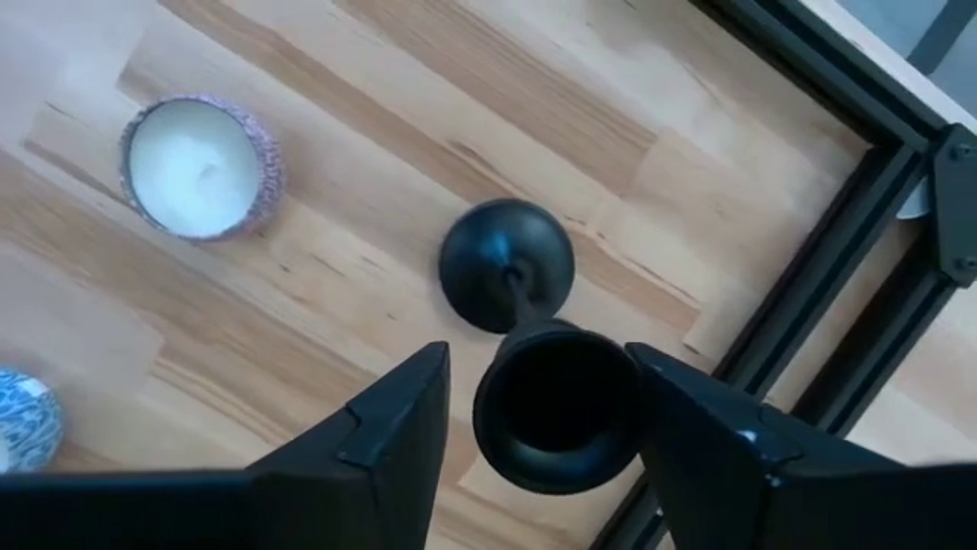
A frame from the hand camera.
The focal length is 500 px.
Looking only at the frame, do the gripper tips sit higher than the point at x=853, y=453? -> Yes.
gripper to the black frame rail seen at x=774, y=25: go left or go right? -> Right.
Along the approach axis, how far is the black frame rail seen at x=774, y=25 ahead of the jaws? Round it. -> 17 centimetres.
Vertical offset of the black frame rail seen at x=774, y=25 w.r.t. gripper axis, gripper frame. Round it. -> Up: 9 centimetres.
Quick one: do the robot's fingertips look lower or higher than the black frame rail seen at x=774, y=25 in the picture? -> Lower.
